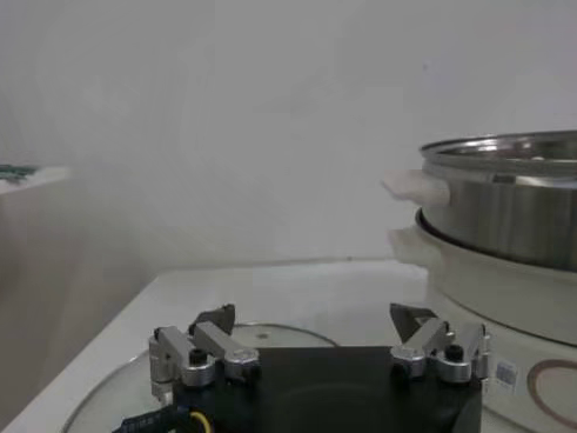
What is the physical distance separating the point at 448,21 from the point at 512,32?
0.10 meters

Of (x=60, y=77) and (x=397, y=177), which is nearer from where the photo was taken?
(x=397, y=177)

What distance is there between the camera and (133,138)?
2.234 ft

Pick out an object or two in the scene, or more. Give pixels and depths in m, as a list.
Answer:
- steamer (549, 200): 0.245 m

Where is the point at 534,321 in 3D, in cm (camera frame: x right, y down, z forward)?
(17.8, 7.6, 27.4)

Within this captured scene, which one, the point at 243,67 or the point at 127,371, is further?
the point at 243,67

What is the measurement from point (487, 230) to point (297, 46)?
0.46 m

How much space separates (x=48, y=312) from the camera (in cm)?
78.3

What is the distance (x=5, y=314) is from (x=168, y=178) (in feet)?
1.52

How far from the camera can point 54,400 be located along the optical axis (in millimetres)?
394

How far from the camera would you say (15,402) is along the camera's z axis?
0.85m

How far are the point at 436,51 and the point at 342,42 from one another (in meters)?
0.15

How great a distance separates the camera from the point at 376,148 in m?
0.66

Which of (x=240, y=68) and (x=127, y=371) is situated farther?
(x=240, y=68)

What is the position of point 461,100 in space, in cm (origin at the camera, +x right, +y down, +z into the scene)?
(28.2, -18.8, 62.4)

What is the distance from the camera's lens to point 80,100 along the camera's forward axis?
2.201ft

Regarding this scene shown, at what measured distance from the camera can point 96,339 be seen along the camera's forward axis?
50.8 cm

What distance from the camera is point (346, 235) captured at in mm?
699
